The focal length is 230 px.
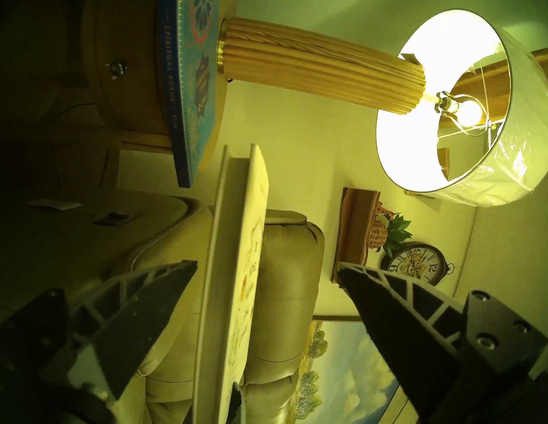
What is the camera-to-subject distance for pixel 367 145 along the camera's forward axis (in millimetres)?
1334

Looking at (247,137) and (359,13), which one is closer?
(359,13)

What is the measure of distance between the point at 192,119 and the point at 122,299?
21.1cm

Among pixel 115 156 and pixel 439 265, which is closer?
pixel 115 156

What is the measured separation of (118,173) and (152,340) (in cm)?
137.3

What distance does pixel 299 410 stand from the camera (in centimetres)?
152.9

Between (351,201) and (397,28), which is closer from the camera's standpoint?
(397,28)

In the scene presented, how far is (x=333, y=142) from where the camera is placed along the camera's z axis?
4.263 feet

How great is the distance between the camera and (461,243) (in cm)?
155.8

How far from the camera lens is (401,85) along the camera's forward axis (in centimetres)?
41.5

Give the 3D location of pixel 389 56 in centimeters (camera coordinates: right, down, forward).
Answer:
(23.6, -31.4, 40.5)

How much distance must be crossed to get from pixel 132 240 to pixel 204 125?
208 millimetres

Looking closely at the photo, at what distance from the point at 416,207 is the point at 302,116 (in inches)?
37.79

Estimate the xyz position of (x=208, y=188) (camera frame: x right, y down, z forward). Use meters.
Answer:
(-0.359, -0.129, 1.223)

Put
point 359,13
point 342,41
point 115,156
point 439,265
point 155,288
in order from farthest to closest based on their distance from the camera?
1. point 439,265
2. point 115,156
3. point 359,13
4. point 342,41
5. point 155,288

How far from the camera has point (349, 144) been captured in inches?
51.82

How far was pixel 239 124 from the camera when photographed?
120.5 centimetres

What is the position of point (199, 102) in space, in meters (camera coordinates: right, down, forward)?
(-0.086, -0.128, 0.249)

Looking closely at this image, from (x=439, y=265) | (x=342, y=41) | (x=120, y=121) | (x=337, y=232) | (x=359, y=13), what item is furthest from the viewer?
(x=439, y=265)

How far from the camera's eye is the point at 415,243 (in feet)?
4.687

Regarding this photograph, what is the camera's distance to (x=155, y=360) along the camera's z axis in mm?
271

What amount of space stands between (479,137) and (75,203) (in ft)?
7.488

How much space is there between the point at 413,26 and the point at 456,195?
635 mm
